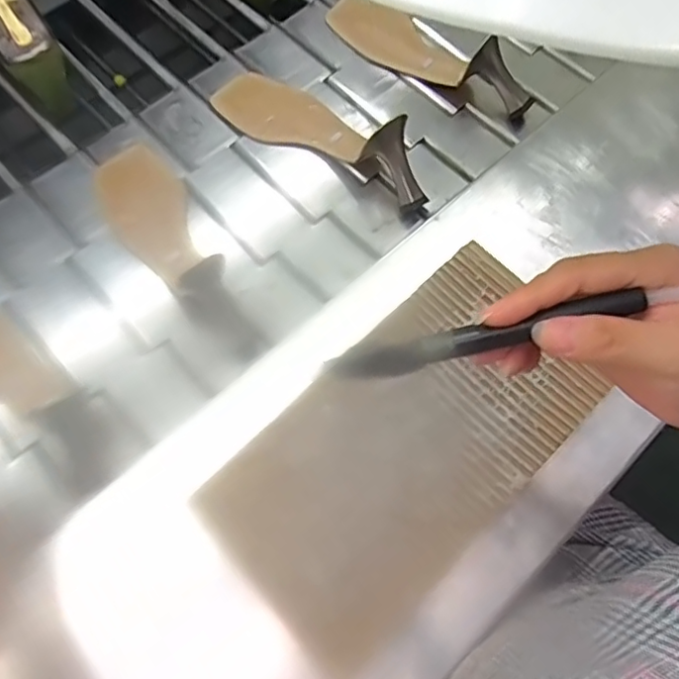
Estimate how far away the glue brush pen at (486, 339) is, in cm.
27.2
